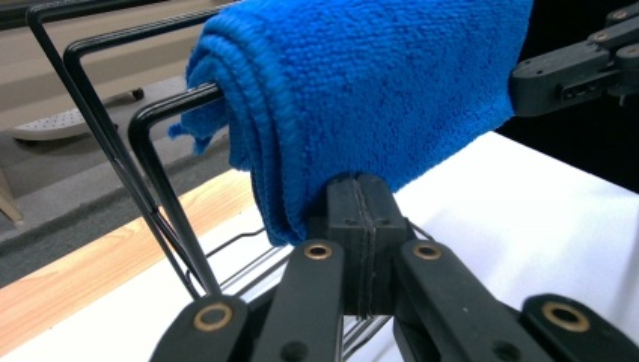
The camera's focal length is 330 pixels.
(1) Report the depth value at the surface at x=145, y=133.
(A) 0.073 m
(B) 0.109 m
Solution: A
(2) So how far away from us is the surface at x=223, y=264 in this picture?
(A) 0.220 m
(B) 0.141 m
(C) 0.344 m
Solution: C
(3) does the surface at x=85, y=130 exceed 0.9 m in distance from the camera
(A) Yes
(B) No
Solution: A
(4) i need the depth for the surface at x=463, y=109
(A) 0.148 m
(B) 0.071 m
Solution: A
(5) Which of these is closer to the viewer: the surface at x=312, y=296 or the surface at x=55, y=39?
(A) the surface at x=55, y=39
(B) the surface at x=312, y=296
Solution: B
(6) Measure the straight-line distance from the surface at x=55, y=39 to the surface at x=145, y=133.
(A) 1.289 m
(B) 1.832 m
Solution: A
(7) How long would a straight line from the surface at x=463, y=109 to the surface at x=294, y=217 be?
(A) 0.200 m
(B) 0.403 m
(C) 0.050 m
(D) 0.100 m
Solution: D
